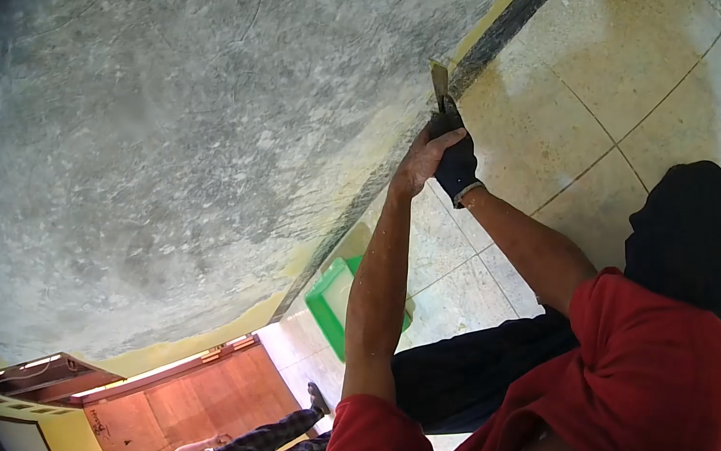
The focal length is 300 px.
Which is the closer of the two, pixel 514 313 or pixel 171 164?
pixel 171 164

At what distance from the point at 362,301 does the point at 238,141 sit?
0.899 feet

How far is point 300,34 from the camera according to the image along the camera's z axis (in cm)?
28.0

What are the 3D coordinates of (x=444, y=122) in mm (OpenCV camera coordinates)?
(127, -160, 428)

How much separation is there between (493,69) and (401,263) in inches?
17.47

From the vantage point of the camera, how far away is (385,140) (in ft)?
1.985

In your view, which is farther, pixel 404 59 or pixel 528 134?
pixel 528 134

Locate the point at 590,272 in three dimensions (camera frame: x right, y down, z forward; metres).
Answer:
(0.259, 0.058, 0.260)

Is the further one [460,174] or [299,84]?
[460,174]

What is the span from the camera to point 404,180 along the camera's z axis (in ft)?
1.342

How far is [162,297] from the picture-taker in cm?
65.0

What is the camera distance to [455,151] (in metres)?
0.408

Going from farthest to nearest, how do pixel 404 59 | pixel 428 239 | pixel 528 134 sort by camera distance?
pixel 428 239, pixel 528 134, pixel 404 59

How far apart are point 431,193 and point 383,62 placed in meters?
0.387

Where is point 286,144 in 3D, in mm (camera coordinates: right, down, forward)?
(-120, -127, 449)

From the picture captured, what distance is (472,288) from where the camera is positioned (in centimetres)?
68.0

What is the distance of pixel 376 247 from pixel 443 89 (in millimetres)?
282

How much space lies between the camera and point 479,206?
0.393 meters

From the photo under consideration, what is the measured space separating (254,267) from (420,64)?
0.687 meters

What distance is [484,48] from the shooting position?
18.00 inches

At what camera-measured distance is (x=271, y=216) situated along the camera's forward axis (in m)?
0.627

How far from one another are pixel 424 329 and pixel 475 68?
2.312 feet

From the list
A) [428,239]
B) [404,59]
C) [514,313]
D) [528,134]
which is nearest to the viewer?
[404,59]
